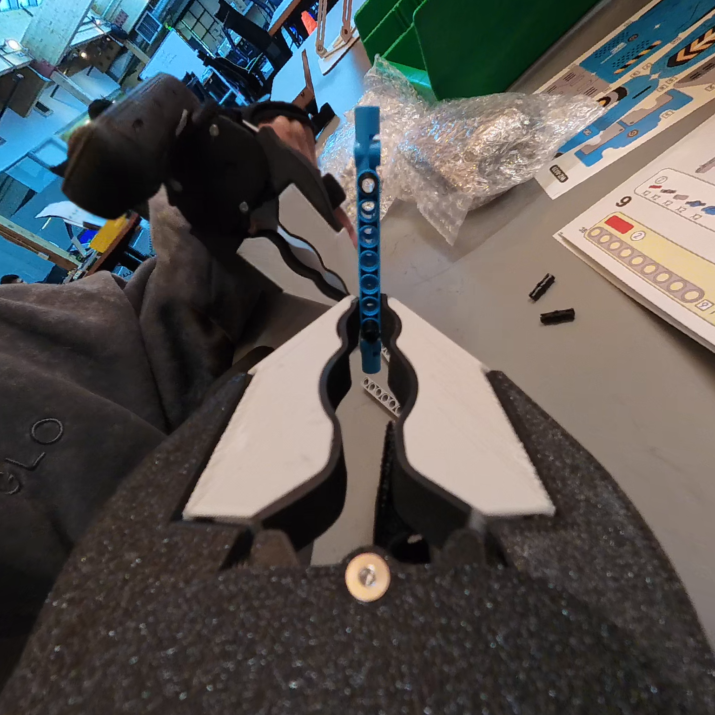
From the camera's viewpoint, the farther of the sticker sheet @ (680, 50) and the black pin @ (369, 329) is the sticker sheet.
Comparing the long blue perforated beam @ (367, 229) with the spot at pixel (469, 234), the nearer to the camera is the long blue perforated beam @ (367, 229).
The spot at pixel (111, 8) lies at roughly 190.8 inches from the camera.
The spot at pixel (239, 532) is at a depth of 2.5 inches.
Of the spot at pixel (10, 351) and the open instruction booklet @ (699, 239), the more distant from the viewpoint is the spot at pixel (10, 351).
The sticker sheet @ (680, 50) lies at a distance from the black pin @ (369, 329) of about 10.9 inches.
